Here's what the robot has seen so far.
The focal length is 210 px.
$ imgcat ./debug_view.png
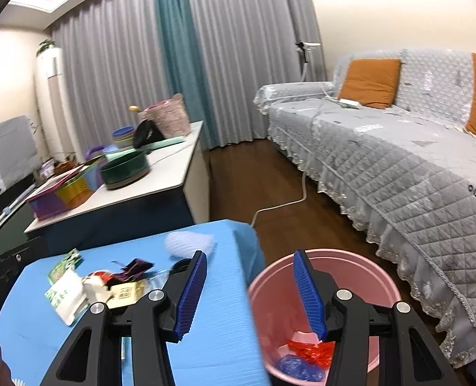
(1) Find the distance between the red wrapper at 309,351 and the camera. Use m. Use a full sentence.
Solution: The camera sees the red wrapper at 309,351 at a depth of 0.359 meters.
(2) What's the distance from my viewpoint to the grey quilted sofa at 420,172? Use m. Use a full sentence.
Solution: The z-distance from the camera to the grey quilted sofa at 420,172 is 0.346 meters.
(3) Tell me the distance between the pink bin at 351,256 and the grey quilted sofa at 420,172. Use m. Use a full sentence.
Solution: A string stretched from the pink bin at 351,256 to the grey quilted sofa at 420,172 would measure 0.274 meters.
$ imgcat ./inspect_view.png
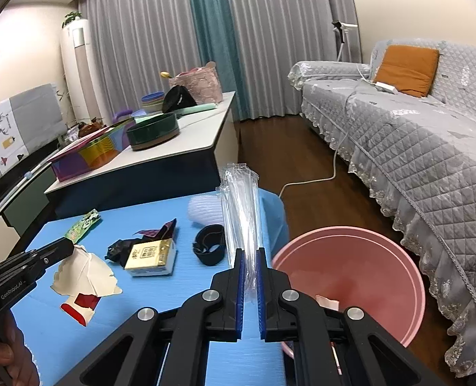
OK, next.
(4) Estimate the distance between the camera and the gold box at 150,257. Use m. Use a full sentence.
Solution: The distance between the lens and the gold box at 150,257 is 0.276 meters.
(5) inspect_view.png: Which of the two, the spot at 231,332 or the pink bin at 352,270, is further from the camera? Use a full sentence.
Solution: Between the pink bin at 352,270 and the spot at 231,332, the one that lies farther from the camera is the pink bin at 352,270.
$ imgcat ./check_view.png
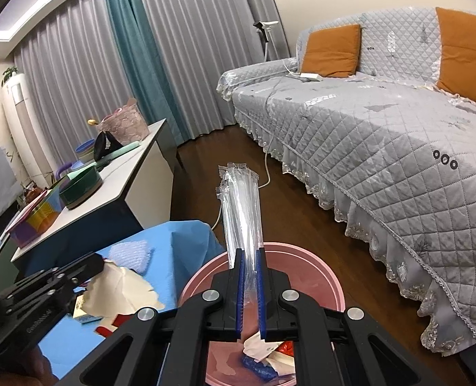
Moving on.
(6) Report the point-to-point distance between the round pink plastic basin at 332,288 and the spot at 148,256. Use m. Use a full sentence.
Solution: As the crow flies, the round pink plastic basin at 332,288 to the spot at 148,256 is 0.316 meters.
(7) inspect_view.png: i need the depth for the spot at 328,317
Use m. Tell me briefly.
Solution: The spot at 328,317 is at a depth of 0.065 meters.
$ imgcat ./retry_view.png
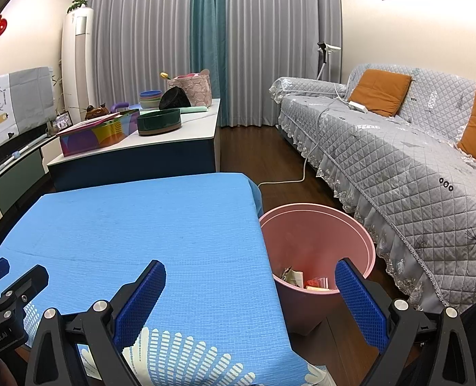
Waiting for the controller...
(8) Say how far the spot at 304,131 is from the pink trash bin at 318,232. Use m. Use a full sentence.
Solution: The actual distance between the spot at 304,131 and the pink trash bin at 318,232 is close to 0.909 meters.
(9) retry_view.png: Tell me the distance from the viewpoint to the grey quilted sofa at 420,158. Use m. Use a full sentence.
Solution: The distance from the camera to the grey quilted sofa at 420,158 is 0.410 meters.
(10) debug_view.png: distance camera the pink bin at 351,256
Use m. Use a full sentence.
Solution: Measured from the camera, the pink bin at 351,256 is 0.328 meters away.
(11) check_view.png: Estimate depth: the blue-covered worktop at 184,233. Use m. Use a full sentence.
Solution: From the look of it, the blue-covered worktop at 184,233 is 0.454 meters from the camera.
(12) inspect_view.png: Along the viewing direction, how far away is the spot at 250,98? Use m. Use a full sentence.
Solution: The camera sees the spot at 250,98 at a depth of 2.053 meters.
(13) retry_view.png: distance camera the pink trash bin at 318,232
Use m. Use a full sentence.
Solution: Relative to the camera, the pink trash bin at 318,232 sits at a depth of 0.488 meters.
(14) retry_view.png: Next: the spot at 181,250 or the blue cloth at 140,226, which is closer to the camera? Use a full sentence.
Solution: Of the spot at 181,250 and the blue cloth at 140,226, the one in front from the camera's view is the spot at 181,250.
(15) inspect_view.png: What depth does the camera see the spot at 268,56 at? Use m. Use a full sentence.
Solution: The estimated depth of the spot at 268,56 from the camera is 1.803 meters.
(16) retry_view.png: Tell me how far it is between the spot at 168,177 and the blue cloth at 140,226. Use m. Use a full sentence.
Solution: The blue cloth at 140,226 lies at a distance from the spot at 168,177 of about 0.212 meters.
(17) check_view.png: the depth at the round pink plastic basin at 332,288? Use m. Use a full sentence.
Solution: Along the camera's viewing axis, the round pink plastic basin at 332,288 is 0.258 meters out.
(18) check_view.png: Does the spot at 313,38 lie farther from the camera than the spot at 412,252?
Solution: yes
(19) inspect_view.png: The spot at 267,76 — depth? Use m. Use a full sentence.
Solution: The distance from the camera to the spot at 267,76 is 1.929 meters.
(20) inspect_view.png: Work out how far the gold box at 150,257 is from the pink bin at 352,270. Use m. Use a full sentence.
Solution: The distance of the gold box at 150,257 from the pink bin at 352,270 is about 0.367 meters.
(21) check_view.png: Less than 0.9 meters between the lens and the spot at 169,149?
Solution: no
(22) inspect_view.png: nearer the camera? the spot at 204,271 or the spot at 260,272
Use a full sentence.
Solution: Weighing the spot at 204,271 against the spot at 260,272 for camera distance, the nearer is the spot at 260,272.
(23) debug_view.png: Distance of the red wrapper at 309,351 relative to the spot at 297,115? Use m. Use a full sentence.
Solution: The red wrapper at 309,351 lies at a distance from the spot at 297,115 of about 1.067 meters.
